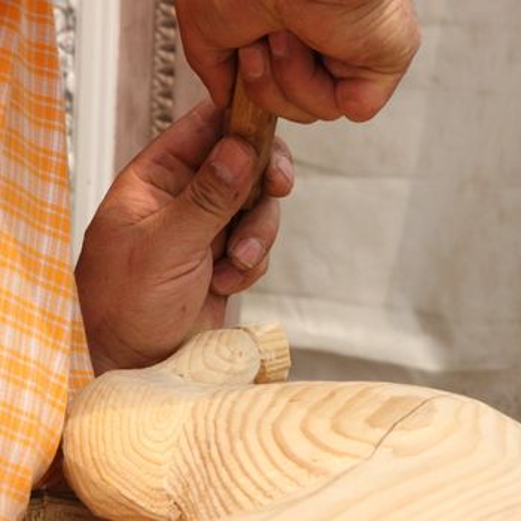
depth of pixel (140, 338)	0.926 meters.
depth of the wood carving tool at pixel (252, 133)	0.885 meters.
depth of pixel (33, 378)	0.793 meters.
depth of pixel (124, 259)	0.946 meters.
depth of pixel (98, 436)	0.735 meters.
